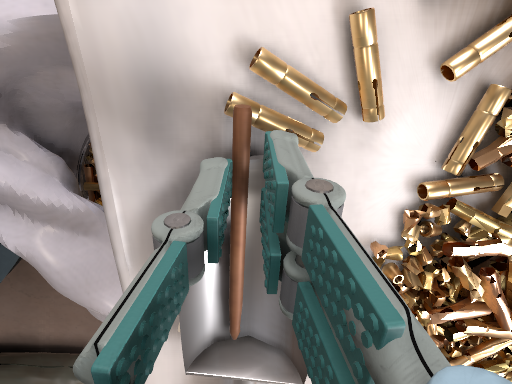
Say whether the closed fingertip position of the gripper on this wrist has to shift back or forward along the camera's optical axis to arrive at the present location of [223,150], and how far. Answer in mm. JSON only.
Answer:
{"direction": "forward", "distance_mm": 36}

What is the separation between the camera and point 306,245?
0.283 ft

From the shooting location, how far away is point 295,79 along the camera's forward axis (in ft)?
0.482

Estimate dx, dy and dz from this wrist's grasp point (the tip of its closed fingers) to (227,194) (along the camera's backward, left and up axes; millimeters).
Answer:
(9, 7, 1)

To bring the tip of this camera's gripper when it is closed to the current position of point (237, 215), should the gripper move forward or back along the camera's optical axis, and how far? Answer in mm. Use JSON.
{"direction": "forward", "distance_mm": 34}

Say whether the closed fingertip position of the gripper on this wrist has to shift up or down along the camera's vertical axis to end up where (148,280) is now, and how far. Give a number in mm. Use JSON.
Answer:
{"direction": "down", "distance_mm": 18}

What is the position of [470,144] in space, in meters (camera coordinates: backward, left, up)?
(-0.180, -0.118, 0.026)

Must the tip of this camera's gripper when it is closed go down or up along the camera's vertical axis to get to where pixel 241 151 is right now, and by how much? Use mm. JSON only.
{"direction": "up", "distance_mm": 20}

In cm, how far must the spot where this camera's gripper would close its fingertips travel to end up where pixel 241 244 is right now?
5.0

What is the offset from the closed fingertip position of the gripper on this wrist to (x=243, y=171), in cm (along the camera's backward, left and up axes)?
(-2.3, 0.2, 1.1)

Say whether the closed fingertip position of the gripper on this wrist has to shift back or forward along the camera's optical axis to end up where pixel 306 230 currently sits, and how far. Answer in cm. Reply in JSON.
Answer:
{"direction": "back", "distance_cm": 4.5}

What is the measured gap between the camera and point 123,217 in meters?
0.172

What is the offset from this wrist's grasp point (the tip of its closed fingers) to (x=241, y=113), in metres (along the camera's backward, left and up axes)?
(-0.010, 0.002, 0.036)

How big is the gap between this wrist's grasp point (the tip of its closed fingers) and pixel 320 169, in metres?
0.065

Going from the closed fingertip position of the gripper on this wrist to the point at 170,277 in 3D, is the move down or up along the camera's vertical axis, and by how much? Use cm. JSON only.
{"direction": "down", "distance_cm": 1.9}

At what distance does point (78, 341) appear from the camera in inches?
30.44

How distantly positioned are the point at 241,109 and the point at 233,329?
0.136 m

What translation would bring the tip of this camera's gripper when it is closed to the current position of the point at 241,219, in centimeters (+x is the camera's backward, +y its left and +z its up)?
(-3.5, 0.4, -1.2)
